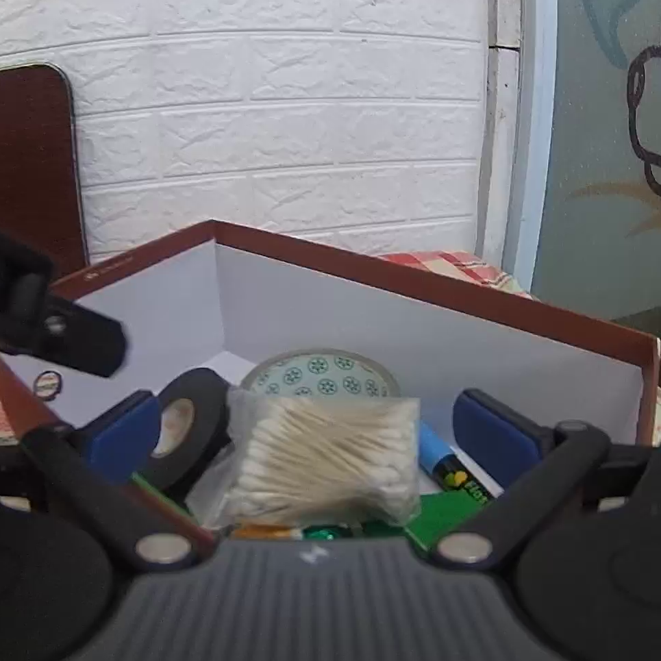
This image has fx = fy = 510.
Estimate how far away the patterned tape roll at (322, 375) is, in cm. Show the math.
True size ~ 8.0 cm
Edges: (249, 372), (392, 374)
Size in pixels = sqrt((392 - 249)**2 + (374 - 372)**2) = 143 px
Depth = focal length * true size / size in pixels = 510 * 8.0 / 143 = 28.5 cm
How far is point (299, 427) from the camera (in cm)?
20.8
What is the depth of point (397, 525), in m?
0.171
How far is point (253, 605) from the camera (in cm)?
4.6
